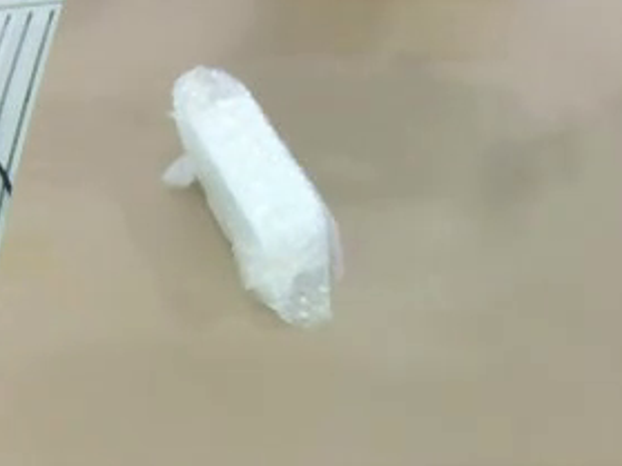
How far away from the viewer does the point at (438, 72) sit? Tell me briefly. 27.8 inches or so.
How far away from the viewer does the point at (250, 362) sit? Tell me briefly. 22.0 inches or so.
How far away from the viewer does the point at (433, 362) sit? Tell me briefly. 21.8 inches or so.
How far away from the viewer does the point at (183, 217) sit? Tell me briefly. 24.7 inches or so.
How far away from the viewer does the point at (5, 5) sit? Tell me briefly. 39.0 inches or so.
